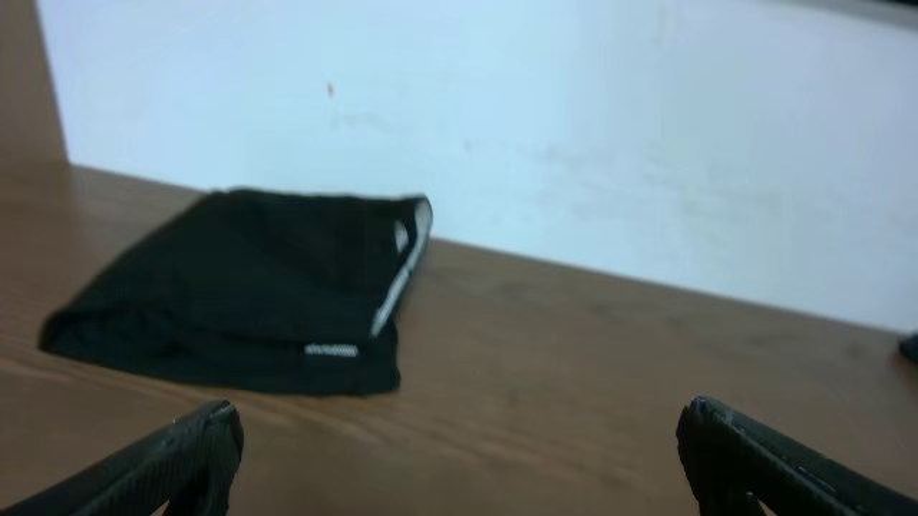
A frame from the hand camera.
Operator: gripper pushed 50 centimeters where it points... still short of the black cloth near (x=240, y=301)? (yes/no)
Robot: no
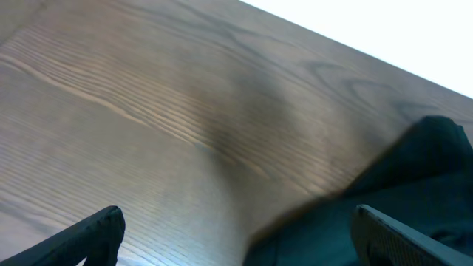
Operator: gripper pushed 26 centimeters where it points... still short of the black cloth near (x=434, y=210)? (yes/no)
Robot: no
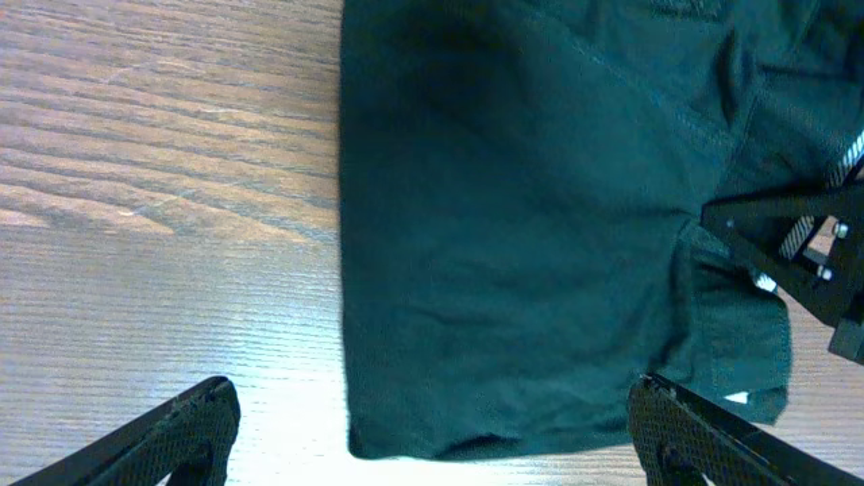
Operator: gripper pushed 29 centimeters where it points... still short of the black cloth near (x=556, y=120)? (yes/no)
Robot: no
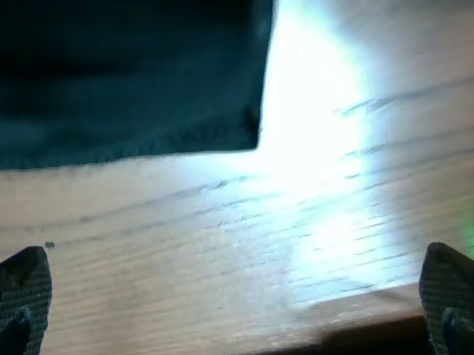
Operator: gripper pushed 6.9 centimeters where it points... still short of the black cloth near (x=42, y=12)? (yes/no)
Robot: no
